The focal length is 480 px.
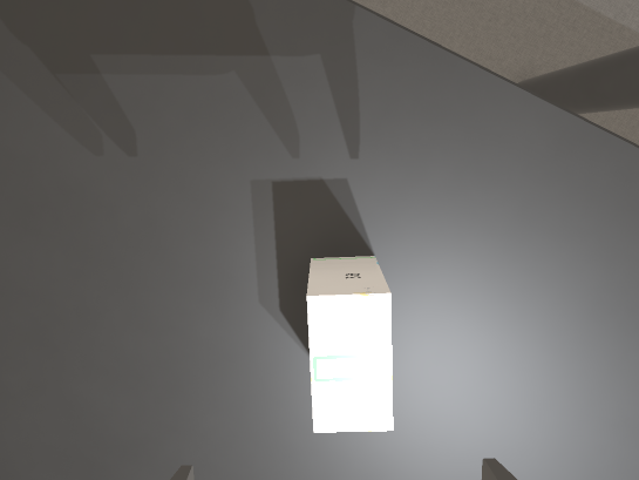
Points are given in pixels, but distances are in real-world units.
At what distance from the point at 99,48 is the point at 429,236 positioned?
231 mm

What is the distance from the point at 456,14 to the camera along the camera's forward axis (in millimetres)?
1085

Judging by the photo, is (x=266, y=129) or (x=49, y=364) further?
(x=49, y=364)

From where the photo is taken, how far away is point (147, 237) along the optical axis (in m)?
0.307

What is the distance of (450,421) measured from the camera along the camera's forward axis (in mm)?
331

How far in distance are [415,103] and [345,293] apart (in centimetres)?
12.8

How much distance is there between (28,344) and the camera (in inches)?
12.72

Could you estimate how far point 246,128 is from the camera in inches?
11.53

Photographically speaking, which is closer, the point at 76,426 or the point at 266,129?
the point at 266,129

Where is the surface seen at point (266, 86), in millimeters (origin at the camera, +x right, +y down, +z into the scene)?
(-32, -92, 288)

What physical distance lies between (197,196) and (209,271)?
0.049 metres

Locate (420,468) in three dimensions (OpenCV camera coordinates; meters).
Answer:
(0.069, 0.157, 0.338)

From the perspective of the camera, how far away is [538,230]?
304mm

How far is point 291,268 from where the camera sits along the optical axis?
1.018 ft

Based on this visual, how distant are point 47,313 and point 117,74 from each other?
163 mm

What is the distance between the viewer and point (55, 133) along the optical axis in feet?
0.966

